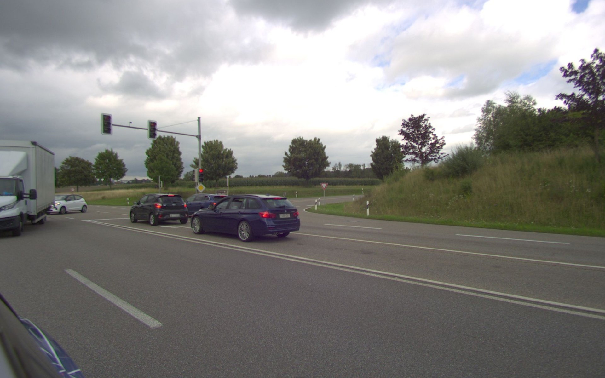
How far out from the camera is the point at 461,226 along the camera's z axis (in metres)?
14.9

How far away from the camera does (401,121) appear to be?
39.4 metres

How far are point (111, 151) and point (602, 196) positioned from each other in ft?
255

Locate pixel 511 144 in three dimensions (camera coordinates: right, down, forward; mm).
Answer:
(19314, -3852, 28454)

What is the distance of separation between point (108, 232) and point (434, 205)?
18.7m

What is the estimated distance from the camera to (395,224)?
52.6 feet

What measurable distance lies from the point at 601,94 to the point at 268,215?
19242 mm

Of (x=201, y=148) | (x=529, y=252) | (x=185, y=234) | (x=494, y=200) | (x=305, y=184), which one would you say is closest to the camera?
(x=529, y=252)

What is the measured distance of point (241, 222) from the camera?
9555mm

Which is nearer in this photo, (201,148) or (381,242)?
(381,242)

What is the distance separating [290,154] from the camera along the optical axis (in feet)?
218

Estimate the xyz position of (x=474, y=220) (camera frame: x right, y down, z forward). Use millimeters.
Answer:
(9879, 1749, 17595)

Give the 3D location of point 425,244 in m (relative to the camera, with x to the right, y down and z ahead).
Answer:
(3.66, 1.59, 9.02)

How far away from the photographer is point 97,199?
5489 centimetres

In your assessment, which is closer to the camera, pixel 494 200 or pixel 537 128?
pixel 494 200

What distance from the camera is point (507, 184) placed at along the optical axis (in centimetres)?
1910

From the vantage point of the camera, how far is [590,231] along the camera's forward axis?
11.7 meters

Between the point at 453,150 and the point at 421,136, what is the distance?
15.8 meters

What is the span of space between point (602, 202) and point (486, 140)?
27.6 m

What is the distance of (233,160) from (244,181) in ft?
40.2

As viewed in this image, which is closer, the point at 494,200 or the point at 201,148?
the point at 494,200

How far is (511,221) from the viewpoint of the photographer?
16.2 meters

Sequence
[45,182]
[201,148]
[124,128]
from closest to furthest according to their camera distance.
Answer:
1. [45,182]
2. [124,128]
3. [201,148]
